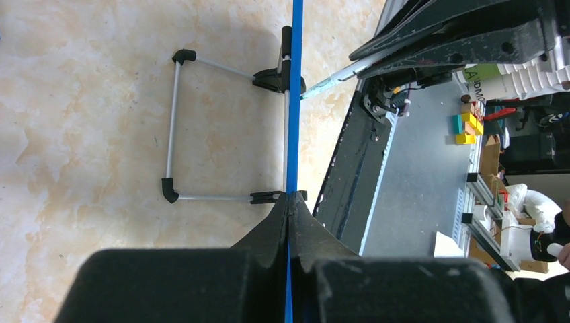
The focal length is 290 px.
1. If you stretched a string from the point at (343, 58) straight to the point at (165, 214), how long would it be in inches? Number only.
14.7
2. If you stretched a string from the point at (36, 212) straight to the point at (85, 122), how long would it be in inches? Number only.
3.1
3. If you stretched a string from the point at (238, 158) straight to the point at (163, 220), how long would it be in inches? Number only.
4.2
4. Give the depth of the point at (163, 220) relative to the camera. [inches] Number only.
11.1
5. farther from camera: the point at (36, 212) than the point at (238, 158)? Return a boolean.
false
